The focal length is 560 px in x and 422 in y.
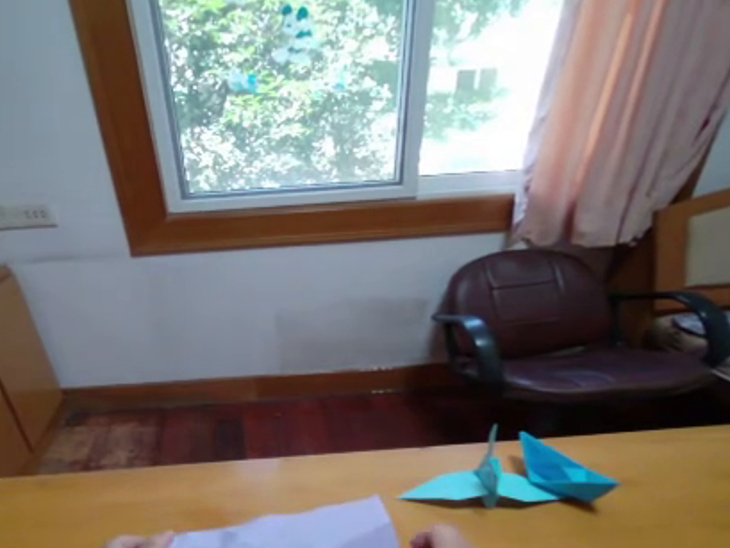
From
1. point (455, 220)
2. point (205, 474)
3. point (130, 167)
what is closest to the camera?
point (205, 474)

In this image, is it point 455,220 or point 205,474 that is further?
point 455,220

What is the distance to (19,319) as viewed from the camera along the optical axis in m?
1.55

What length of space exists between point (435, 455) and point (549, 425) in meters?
1.15

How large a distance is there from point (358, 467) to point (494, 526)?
5.99 inches

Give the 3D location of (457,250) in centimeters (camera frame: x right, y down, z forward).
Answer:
(27.9, -8.3, 195.2)

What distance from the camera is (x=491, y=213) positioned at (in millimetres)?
1881

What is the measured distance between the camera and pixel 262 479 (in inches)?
21.34

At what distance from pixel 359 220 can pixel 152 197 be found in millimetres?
620

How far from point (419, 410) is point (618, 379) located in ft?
2.31

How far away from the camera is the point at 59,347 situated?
5.719 ft

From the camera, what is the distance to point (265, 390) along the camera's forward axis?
6.174ft

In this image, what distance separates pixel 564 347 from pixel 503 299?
14.48 inches

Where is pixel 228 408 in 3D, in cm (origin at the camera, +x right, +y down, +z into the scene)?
(-46.6, 60.9, 183.1)

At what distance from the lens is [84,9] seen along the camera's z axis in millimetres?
1454

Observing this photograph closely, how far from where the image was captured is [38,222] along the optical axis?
5.192 ft

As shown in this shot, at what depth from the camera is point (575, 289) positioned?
1854mm

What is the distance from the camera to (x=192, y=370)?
186.9cm

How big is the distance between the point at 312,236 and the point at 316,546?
146.0 cm

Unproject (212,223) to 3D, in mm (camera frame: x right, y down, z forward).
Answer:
(-462, -204, 1720)

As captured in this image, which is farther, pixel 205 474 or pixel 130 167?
pixel 130 167

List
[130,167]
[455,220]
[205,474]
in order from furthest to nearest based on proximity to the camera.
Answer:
[455,220] → [130,167] → [205,474]

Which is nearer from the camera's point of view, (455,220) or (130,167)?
(130,167)
